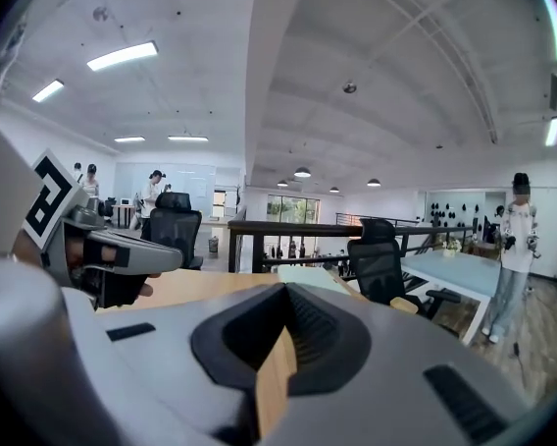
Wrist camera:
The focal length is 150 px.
Q1. Can you estimate how far the point at [179, 106] is from the point at [396, 145]? Report lengths in m. Digits only.
A1. 6.67

Q2. Can you estimate how far the point at [359, 131] is from the point at [365, 263]? Report lengths in m. Digits only.
A2. 4.22

Q3. Can you estimate how far the point at [300, 92] is from the point at [364, 262]? Report lengths in m. Digits only.
A3. 3.41

Q4. Work out how far the point at [396, 145] is from the camera's viewpoint. Report lengths in m. Digits only.
A4. 3.61

Q5. I'm trying to figure out if the point at [304, 116] or the point at [364, 262] is closer to the camera. Which?
A5. point at [364, 262]

